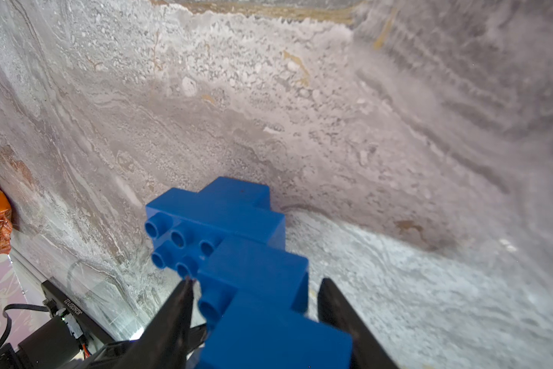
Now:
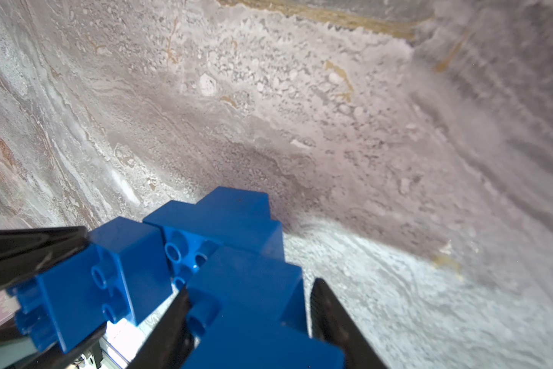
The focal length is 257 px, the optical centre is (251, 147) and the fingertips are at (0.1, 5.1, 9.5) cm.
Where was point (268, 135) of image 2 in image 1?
[243, 126]
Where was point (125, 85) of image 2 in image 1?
[121, 96]
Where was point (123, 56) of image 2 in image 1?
[117, 70]
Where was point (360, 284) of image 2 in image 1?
[339, 259]
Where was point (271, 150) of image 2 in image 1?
[248, 140]
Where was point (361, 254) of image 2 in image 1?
[336, 229]
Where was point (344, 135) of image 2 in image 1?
[306, 117]
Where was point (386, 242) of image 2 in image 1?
[356, 214]
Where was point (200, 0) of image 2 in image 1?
[176, 12]
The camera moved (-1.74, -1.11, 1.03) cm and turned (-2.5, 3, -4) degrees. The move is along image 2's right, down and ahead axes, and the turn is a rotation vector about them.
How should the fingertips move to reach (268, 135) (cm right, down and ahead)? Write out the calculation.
In image 1: (243, 126)
Lens distortion: small
With the camera's turn undone = (243, 126) rotated by (2.5, -3, 4) degrees = (231, 114)
Disparity in x = 231 - 268 = -37 px
Pixels from centre = 231 - 251 = -20 px
Depth = (focal length * move right - pixels from centre * move ahead) / disparity = (257 * (-1.74) - (-20) * 1.03) / (-37) = (-447.18 - (-20.6)) / (-37) = -426.58 / (-37) = 11.5 cm
Right of the camera = (x - centre x) * depth / focal length = (268 - 251) * 11.5 / 257 = 0.8 cm
Down from the camera = (y - centre y) * depth / focal length = (135 - 147) * 11.5 / 257 = -0.5 cm
Offset = (right, down, depth) - fingertips = (0.8, -0.5, 11.5) - (0.1, 5.1, 9.5) = (0.7, -5.6, 2.0) cm
If I closed now, would that point be between the fingertips? no
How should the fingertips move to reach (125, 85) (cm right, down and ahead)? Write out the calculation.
In image 1: (121, 96)
Lens distortion: small
With the camera's turn undone = (121, 96) rotated by (2.5, -3, 4) degrees = (107, 73)
Disparity in x = 107 - 125 = -18 px
Pixels from centre = 107 - 251 = -144 px
Depth = (focal length * move right - pixels from centre * move ahead) / disparity = (257 * (-1.74) - (-144) * 1.03) / (-18) = (-447.18 - (-148.32)) / (-18) = -298.86 / (-18) = 16.6 cm
Right of the camera ≈ -8.2 cm
Down from the camera ≈ -3.7 cm
Offset = (right, down, depth) - fingertips = (-8.2, -3.7, 16.6) - (0.1, 5.1, 9.5) = (-8.3, -8.8, 7.1) cm
If I closed now, would that point be between the fingertips? no
